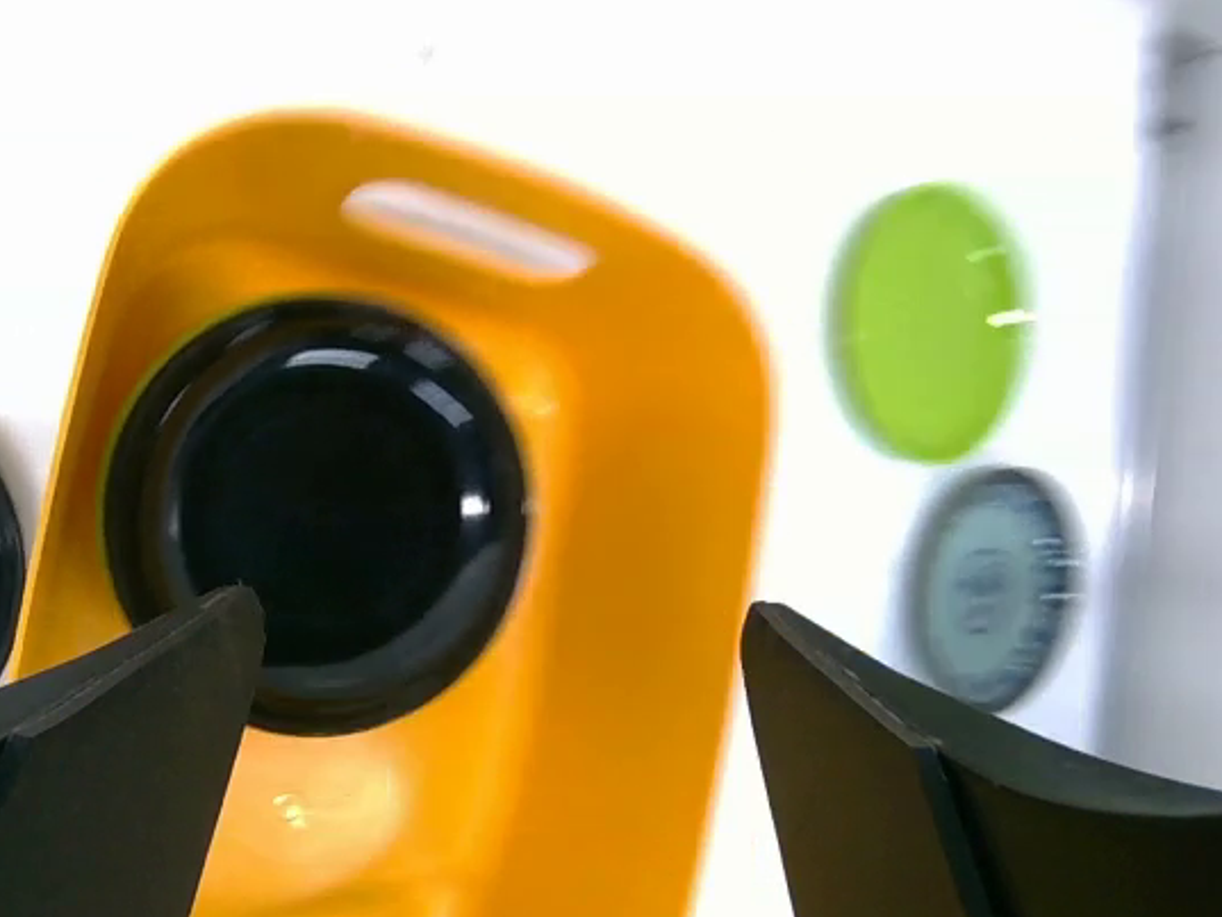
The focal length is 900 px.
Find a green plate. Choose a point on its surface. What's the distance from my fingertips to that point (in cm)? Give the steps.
Where the fingertips would meet: at (496, 613), depth ~ 14.9 cm
Green plate: at (929, 312), depth ~ 48.9 cm
Ahead = object depth - fingertip depth = 48.9 - 14.9 = 34.0 cm
Right of the fingertips ~ 22.4 cm
Down from the fingertips ~ -12.7 cm
Distance = sqrt(ahead**2 + right**2 + down**2) = sqrt(34.0**2 + 22.4**2 + (-12.7)**2) = 42.7 cm
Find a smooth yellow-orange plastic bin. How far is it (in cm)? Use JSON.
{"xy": [465, 874], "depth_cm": 37.9}
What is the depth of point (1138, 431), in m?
0.622
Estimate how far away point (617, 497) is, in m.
0.353
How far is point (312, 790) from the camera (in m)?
0.344
